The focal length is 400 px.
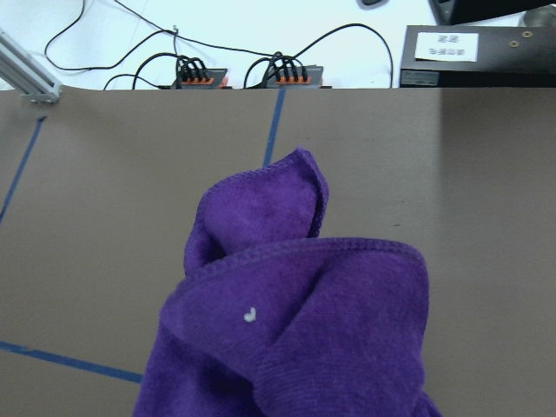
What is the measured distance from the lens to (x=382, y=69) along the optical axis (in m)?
0.642

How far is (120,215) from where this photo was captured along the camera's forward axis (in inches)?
21.59

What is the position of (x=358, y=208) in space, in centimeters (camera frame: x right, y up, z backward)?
(9.3, -0.1, -47.1)

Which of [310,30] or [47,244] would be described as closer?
[47,244]

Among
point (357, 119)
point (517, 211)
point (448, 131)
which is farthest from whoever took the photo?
point (357, 119)

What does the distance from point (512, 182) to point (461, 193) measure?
0.179 ft

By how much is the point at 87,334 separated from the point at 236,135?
317 mm

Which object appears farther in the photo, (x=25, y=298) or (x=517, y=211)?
(x=25, y=298)

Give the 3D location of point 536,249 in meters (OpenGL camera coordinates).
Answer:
(0.263, -0.044, -0.409)

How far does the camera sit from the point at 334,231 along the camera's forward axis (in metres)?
0.467

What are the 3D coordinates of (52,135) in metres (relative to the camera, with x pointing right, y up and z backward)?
(-0.359, 0.113, -0.637)

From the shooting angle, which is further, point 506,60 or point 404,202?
point 506,60

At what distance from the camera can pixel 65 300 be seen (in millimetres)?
520

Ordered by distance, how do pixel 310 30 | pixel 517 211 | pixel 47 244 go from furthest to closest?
pixel 310 30, pixel 47 244, pixel 517 211

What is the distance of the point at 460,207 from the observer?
0.443 metres

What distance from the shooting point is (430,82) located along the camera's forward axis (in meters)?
0.568

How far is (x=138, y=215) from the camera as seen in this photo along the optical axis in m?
0.541

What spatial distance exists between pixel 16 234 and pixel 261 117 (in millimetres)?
392

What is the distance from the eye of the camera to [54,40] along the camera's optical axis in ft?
2.900

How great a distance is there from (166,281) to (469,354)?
34.5cm

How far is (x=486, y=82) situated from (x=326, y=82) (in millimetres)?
235

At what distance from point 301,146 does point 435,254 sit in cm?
20.9

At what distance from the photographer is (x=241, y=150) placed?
541mm
